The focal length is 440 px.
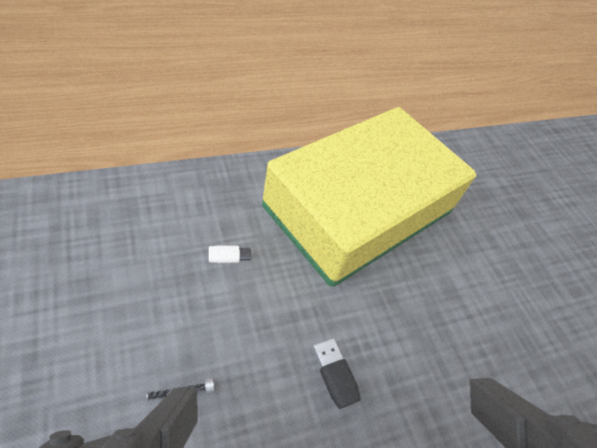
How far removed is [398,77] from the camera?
2008mm

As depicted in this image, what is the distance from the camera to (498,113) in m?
1.96

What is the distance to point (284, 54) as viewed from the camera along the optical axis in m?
1.98

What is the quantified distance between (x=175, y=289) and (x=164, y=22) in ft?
6.70

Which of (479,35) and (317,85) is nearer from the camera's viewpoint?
(317,85)

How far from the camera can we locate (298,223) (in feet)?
0.84

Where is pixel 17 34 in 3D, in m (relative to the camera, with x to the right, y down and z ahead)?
(-1.124, -0.759, 1.773)

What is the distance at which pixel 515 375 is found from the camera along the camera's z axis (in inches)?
9.66

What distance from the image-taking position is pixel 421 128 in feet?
0.98

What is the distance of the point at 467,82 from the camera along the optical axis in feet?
6.80

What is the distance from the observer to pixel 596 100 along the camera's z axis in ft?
7.08

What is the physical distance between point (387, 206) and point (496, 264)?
0.10 m

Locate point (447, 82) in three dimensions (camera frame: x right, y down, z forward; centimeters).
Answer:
(68.7, -65.2, 204.7)

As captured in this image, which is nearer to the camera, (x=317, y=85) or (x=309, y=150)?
(x=309, y=150)

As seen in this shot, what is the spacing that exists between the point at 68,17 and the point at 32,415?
213.5 cm

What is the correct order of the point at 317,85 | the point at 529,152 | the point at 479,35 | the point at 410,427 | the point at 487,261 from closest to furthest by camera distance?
the point at 410,427
the point at 487,261
the point at 529,152
the point at 317,85
the point at 479,35

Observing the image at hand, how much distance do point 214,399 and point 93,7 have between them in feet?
7.28
